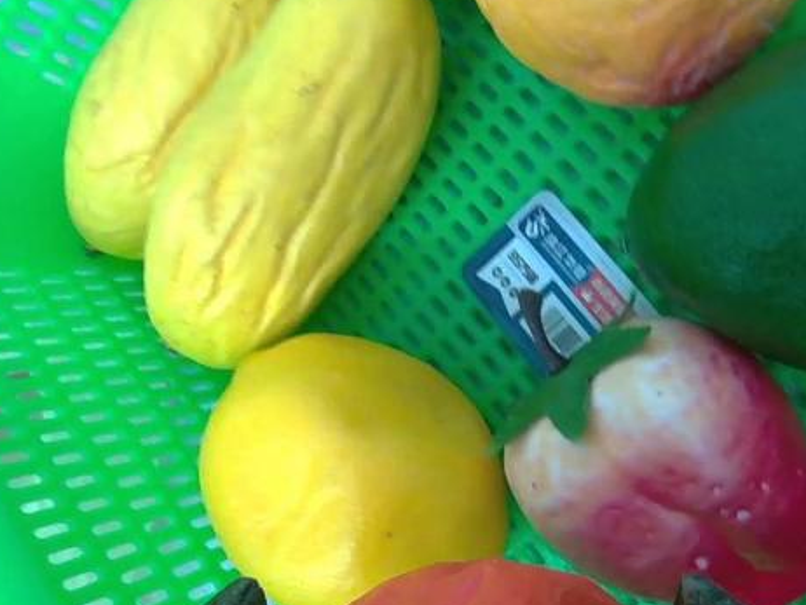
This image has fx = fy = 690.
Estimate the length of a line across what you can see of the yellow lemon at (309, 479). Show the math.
Actual size ≈ 7.0 cm
Edges: (211, 517), (478, 415)
Size in pixels = sqrt((478 - 211)^2 + (517 - 415)^2) = 286 px
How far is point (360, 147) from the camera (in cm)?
17.0
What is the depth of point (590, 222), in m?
0.183
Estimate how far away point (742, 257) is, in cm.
12.0
